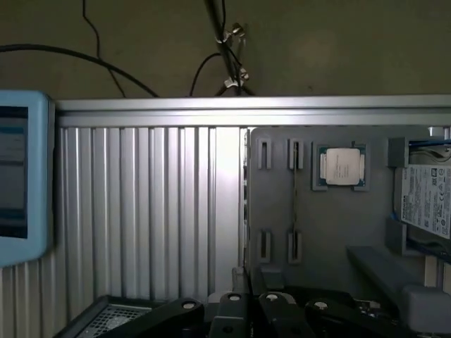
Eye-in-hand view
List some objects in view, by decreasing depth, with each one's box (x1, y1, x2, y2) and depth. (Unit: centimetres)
1. black perforated tray: [54, 296, 164, 338]; 34.6 cm
2. light blue tablet device: [0, 91, 55, 268]; 33.6 cm
3. gray plastic block: [257, 231, 271, 263]; 32.9 cm
4. gray plastic block: [261, 267, 285, 290]; 32.9 cm
5. gray plastic block: [288, 231, 302, 265]; 32.2 cm
6. gray plastic block: [311, 142, 330, 192]; 32.2 cm
7. gray plastic block: [257, 138, 272, 170]; 32.1 cm
8. gray plastic block: [352, 142, 371, 192]; 31.5 cm
9. gray plastic block: [288, 138, 304, 170]; 31.4 cm
10. gray plastic block: [385, 218, 424, 257]; 30.1 cm
11. gray plastic block: [388, 137, 409, 168]; 30.1 cm
12. gray plastic block: [347, 246, 422, 305]; 24.0 cm
13. gray plastic block: [400, 285, 451, 334]; 19.6 cm

